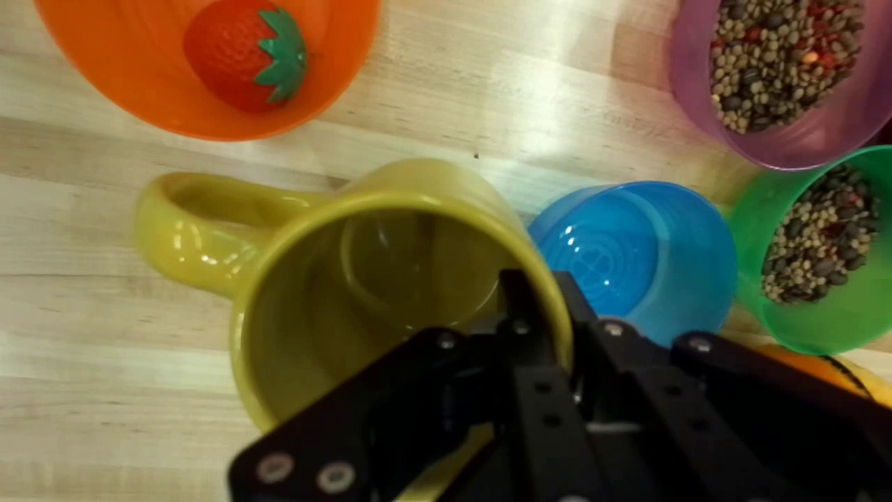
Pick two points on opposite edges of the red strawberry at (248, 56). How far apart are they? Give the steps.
Physical span ≈ 4.6 cm
Edges: (185, 56), (306, 56)
Apparent span = 306 − 185 = 121 px
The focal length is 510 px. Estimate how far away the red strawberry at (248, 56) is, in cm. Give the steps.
Depth = focal length × physical span / apparent span = 510 × 4.6 / 121 = 19.4 cm
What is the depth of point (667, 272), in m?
0.302
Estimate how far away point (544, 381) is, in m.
0.098
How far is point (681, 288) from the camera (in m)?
0.292
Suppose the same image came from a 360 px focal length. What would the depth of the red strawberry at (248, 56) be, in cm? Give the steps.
Depth = focal length × physical span / apparent span = 360 × 4.6 / 121 = 13.7 cm
